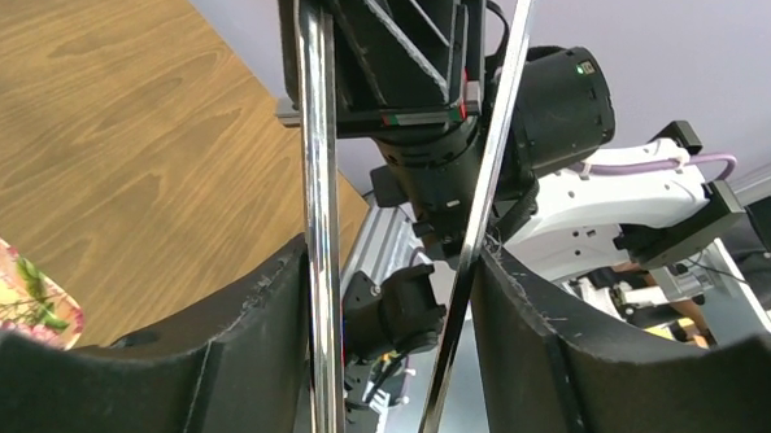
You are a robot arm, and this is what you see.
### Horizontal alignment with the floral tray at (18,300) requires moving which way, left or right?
Aligning the TCP with the floral tray at (18,300) requires a shift to the left.

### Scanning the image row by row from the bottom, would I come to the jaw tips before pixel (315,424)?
No.

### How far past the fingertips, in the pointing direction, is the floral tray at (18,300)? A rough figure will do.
The forward distance from the fingertips along the gripper's axis to the floral tray at (18,300) is 9 cm.

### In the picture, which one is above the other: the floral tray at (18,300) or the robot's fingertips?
The robot's fingertips appear above the floral tray at (18,300) in the picture.

